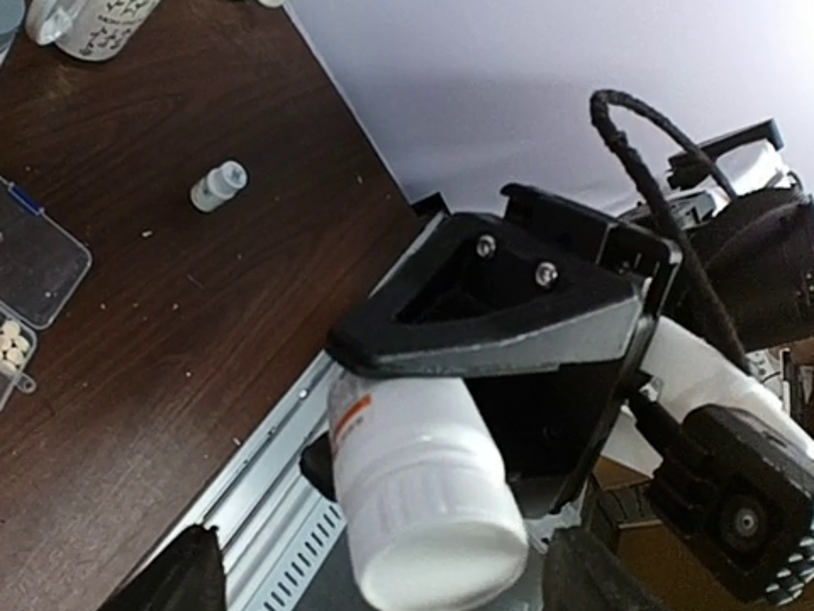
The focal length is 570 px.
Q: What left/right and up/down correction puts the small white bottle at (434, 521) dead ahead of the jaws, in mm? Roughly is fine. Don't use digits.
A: seven millimetres to the right and seventeen millimetres up
